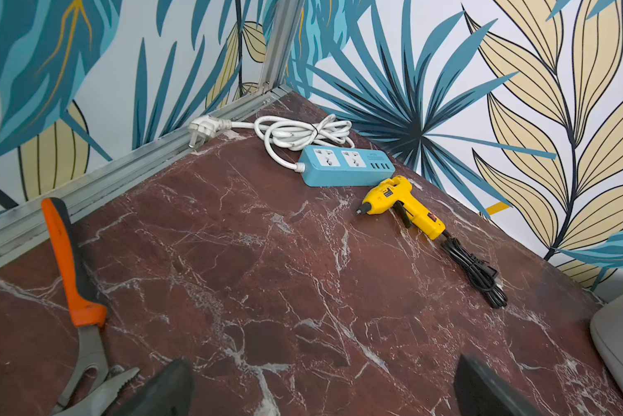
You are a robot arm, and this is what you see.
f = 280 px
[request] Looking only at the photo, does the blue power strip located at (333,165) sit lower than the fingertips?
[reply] No
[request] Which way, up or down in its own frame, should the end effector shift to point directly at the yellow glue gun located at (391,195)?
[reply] Down
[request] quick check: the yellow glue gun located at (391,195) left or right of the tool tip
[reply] Right
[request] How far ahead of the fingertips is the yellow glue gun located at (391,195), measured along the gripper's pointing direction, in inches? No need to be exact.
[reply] 12 inches
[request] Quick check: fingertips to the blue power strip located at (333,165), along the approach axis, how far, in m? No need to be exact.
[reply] 0.32 metres
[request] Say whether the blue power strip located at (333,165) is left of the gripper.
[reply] No
